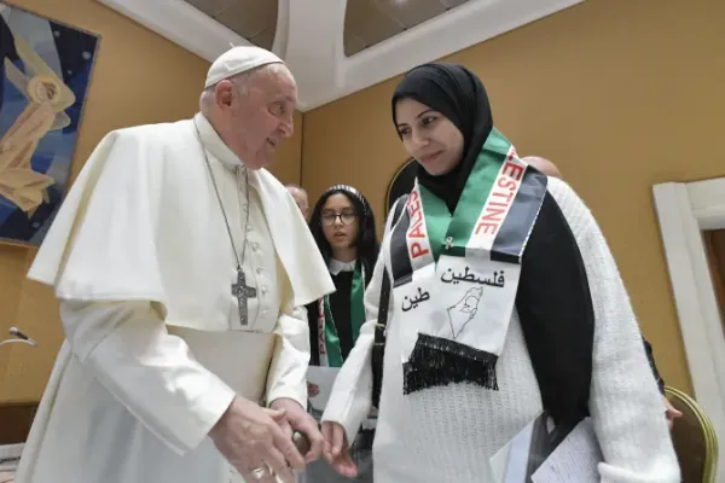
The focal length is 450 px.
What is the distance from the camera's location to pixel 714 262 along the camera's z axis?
109 inches

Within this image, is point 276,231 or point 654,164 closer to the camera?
point 276,231

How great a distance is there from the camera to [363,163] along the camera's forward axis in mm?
3812

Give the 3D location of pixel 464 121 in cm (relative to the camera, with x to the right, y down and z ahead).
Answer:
(24, -29, 107)

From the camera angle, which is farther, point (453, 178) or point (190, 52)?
point (190, 52)

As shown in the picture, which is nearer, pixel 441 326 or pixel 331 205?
pixel 441 326

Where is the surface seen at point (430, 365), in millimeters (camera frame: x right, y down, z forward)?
(129, 235, 845)

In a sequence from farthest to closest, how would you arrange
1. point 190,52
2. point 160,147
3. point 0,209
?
point 190,52 > point 0,209 > point 160,147

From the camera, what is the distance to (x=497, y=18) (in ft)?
10.8

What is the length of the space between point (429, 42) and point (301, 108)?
140 cm

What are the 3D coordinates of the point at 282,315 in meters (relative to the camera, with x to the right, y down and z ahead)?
(-0.21, 0.20, 1.18)

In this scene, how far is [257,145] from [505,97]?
251 cm

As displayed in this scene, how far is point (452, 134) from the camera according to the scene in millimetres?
1041

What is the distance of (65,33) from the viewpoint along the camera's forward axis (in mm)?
2670

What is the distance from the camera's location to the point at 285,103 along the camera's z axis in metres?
1.13

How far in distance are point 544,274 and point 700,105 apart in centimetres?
230

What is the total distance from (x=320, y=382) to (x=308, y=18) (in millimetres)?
3163

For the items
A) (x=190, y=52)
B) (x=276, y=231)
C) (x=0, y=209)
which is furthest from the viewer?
(x=190, y=52)

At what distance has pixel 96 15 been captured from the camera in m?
2.93

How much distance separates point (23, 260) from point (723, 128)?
3.76 m

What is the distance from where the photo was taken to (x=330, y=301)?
2.08 m

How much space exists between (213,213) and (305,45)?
3.26 m

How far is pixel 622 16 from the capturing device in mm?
2809
